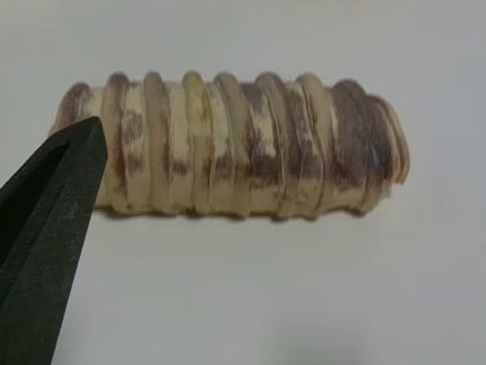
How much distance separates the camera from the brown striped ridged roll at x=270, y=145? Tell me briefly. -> 26.4 centimeters or so.
